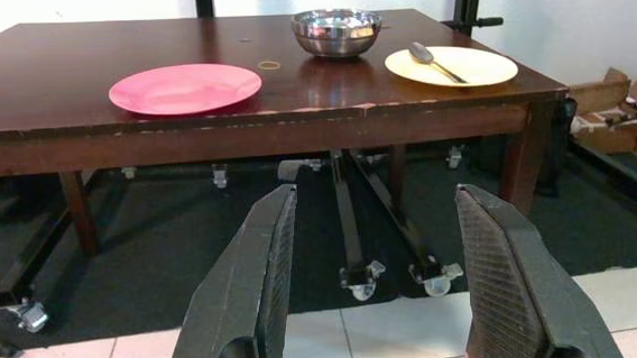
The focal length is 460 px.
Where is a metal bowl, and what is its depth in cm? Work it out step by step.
Pixel: (328, 33)
Endpoints: (295, 33), (377, 33)
Apparent span = 377 - 295 = 82 px
Real span ≈ 13.8 cm
Distance = focal length · real span / apparent span = 460 · 13.8 / 82 = 77.4 cm
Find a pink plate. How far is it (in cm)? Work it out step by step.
Pixel: (190, 89)
Endpoints: (109, 92), (260, 86)
Apparent span = √((260 - 109)² + (92 - 86)²) = 151 px
Real span ≈ 19.6 cm
Distance = focal length · real span / apparent span = 460 · 19.6 / 151 = 59.7 cm
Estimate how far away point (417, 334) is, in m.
1.01
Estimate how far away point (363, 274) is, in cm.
103.8
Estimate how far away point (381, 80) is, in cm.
68.4
